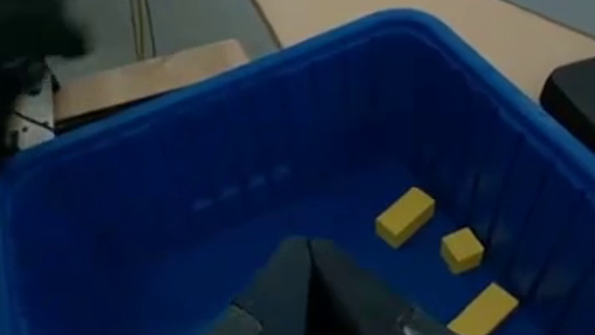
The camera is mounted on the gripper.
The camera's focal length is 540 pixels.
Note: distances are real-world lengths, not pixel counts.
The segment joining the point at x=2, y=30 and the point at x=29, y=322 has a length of 214 mm.
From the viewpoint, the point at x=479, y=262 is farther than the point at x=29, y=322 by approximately 181 mm.
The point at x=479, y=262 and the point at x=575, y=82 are 297 mm apart.
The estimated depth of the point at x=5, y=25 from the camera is 309 mm.
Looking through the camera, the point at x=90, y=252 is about 531 mm away.
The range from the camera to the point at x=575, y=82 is 704 mm.
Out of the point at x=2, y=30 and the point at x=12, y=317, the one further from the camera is the point at x=12, y=317.
